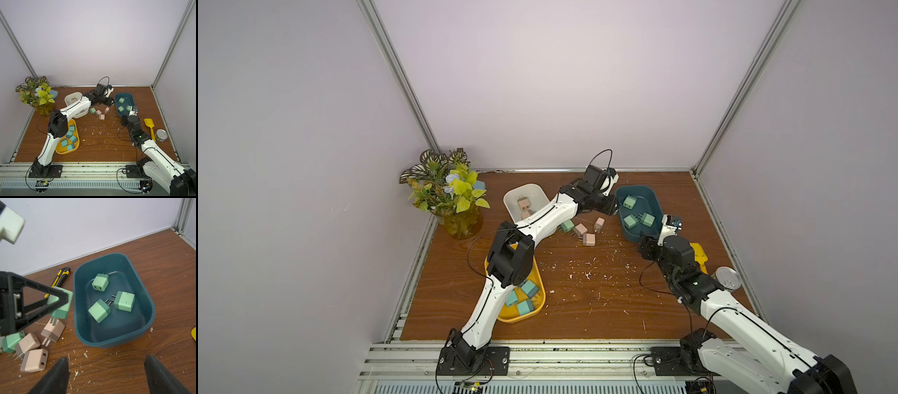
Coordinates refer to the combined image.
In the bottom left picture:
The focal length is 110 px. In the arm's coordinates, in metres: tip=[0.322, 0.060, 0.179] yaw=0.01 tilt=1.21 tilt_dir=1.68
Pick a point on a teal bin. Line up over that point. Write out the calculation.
Teal bin: at (111, 342)
Where the gripper would land: (125, 388)
Offset right in the picture ≈ -0.009 m
Offset up in the picture ≈ 0.054 m
Picture right, in the arm's axes = (cos(yaw), sin(yaw)) = (cos(0.01), sin(0.01)) = (1.000, 0.010)
Picture up, in the arm's axes = (-sin(yaw), cos(yaw)) = (-0.010, 1.000)
Move = offset right * picture right + offset up * picture up = -0.009 * (1.000, 0.010) + 0.054 * (-0.010, 1.000) = (-0.010, 0.054) m
New position = tip + move = (0.322, 0.060) + (-0.010, 0.054) = (0.312, 0.114) m
Distance to move = sqrt((-0.010)^2 + 0.054^2) = 0.055 m
Already lined up (within 0.02 m)? 0.055 >= 0.02, so no
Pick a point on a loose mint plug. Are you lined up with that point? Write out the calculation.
Loose mint plug: at (11, 341)
Where the gripper would land: (125, 388)
Offset right in the picture ≈ -0.297 m
Offset up in the picture ≈ 0.096 m
Picture right, in the arm's axes = (cos(yaw), sin(yaw)) = (cos(0.01), sin(0.01)) = (1.000, 0.010)
Picture up, in the arm's axes = (-sin(yaw), cos(yaw)) = (-0.010, 1.000)
Move = offset right * picture right + offset up * picture up = -0.297 * (1.000, 0.010) + 0.096 * (-0.010, 1.000) = (-0.298, 0.093) m
New position = tip + move = (0.322, 0.060) + (-0.298, 0.093) = (0.024, 0.153) m
Distance to move = sqrt((-0.298)^2 + 0.093^2) = 0.312 m
Lined up (within 0.02 m)? 0.312 >= 0.02, so no
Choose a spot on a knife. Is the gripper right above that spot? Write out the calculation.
Knife: at (59, 278)
Where the gripper would land: (125, 388)
Offset right in the picture ≈ -0.223 m
Offset up in the picture ≈ 0.334 m
Picture right, in the arm's axes = (cos(yaw), sin(yaw)) = (cos(0.01), sin(0.01)) = (1.000, 0.010)
Picture up, in the arm's axes = (-sin(yaw), cos(yaw)) = (-0.010, 1.000)
Move = offset right * picture right + offset up * picture up = -0.223 * (1.000, 0.010) + 0.334 * (-0.010, 1.000) = (-0.226, 0.332) m
New position = tip + move = (0.322, 0.060) + (-0.226, 0.332) = (0.096, 0.392) m
Distance to move = sqrt((-0.226)^2 + 0.332^2) = 0.402 m
Lined up (within 0.02 m)? 0.402 >= 0.02, so no
